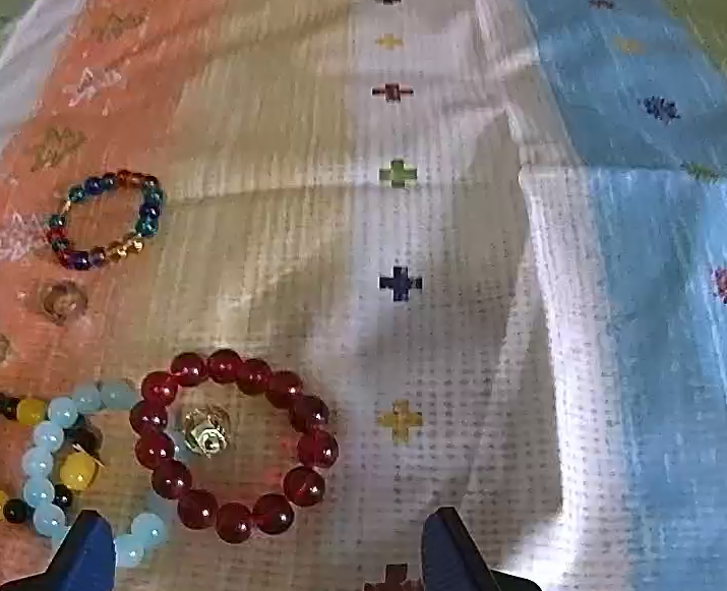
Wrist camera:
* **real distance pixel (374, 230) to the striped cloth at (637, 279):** 4.3 inches.
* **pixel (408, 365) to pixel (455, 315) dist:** 1.1 inches.
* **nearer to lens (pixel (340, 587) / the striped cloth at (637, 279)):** Pixel (340, 587).
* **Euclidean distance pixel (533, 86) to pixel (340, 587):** 10.2 inches.
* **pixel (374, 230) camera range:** 10.2 inches.
